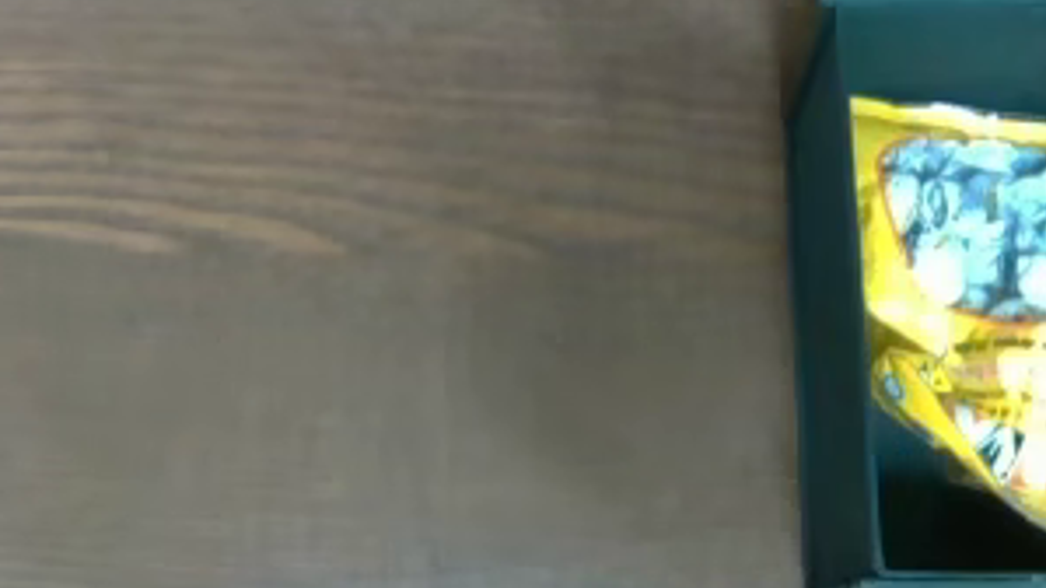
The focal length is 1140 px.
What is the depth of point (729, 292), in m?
0.412
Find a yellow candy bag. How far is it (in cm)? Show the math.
Pixel: (981, 183)
Edge pixels: (965, 111), (1040, 525)
Size in the image = sqrt((1040 - 965)^2 + (525 - 111)^2) = 421 px
Actual size: about 14.3 cm
Depth = focal length * actual size / size in the image = 1140 * 14.3 / 421 = 38.7 cm
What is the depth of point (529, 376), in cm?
40.4
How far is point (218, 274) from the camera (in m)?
0.419
